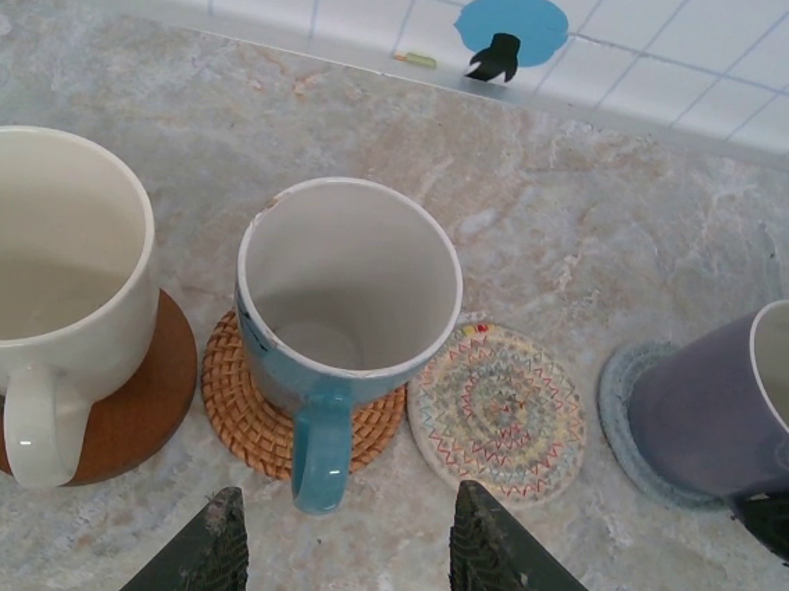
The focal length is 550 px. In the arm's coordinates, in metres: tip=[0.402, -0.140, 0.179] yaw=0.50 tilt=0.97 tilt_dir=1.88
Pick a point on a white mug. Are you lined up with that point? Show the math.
White mug: at (18, 267)
Going straight down, the gripper lands at: (251, 567)
Gap right in the image ≈ -0.109 m
Gap up in the image ≈ 0.111 m
Image right, in the arm's axes = (cos(yaw), sin(yaw)) = (cos(0.50), sin(0.50)) = (0.878, 0.479)
Image up, in the arm's axes = (-sin(yaw), cos(yaw)) = (-0.479, 0.878)
Move = gap right × image right + gap up × image up = -0.109 × (0.878, 0.479) + 0.111 × (-0.479, 0.878) = (-0.149, 0.045) m
Target = tip + move = (0.402, -0.140) + (-0.149, 0.045) = (0.253, -0.095) m
Length of the move = √((-0.149)² + 0.045²) = 0.156 m
Lined up (within 0.02 m)? 0.156 ≥ 0.02, so no
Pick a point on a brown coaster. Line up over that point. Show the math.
Brown coaster: at (107, 429)
Going straight down, the gripper lands at: (251, 567)
Gap right in the image ≈ -0.069 m
Gap up in the image ≈ 0.056 m
Image right, in the arm's axes = (cos(yaw), sin(yaw)) = (cos(0.50), sin(0.50)) = (0.878, 0.479)
Image up, in the arm's axes = (-sin(yaw), cos(yaw)) = (-0.479, 0.878)
Move = gap right × image right + gap up × image up = -0.069 × (0.878, 0.479) + 0.056 × (-0.479, 0.878) = (-0.087, 0.016) m
Target = tip + move = (0.402, -0.140) + (-0.087, 0.016) = (0.315, -0.124) m
Length of the move = √((-0.087)² + 0.016²) = 0.088 m
Already lined up (within 0.02 m)? 0.088 ≥ 0.02, so no
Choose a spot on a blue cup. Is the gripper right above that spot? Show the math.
Blue cup: at (347, 289)
Going straight down, the gripper lands at: (251, 567)
Gap right in the image ≈ 0.033 m
Gap up in the image ≈ 0.120 m
Image right, in the arm's axes = (cos(yaw), sin(yaw)) = (cos(0.50), sin(0.50)) = (0.878, 0.479)
Image up, in the arm's axes = (-sin(yaw), cos(yaw)) = (-0.479, 0.878)
Move = gap right × image right + gap up × image up = 0.033 × (0.878, 0.479) + 0.120 × (-0.479, 0.878) = (-0.029, 0.121) m
Target = tip + move = (0.402, -0.140) + (-0.029, 0.121) = (0.373, -0.019) m
Length of the move = √((-0.029)² + 0.121²) = 0.124 m
Lined up (within 0.02 m)? 0.124 ≥ 0.02, so no
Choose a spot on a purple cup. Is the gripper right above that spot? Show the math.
Purple cup: at (720, 407)
Going straight down, the gripper lands at: (251, 567)
Gap right in the image ≈ 0.212 m
Gap up in the image ≈ 0.067 m
Image right, in the arm's axes = (cos(yaw), sin(yaw)) = (cos(0.50), sin(0.50)) = (0.878, 0.479)
Image up, in the arm's axes = (-sin(yaw), cos(yaw)) = (-0.479, 0.878)
Move = gap right × image right + gap up × image up = 0.212 × (0.878, 0.479) + 0.067 × (-0.479, 0.878) = (0.154, 0.160) m
Target = tip + move = (0.402, -0.140) + (0.154, 0.160) = (0.556, 0.020) m
Length of the move = √(0.154² + 0.160²) = 0.222 m
Lined up (within 0.02 m)? 0.222 ≥ 0.02, so no
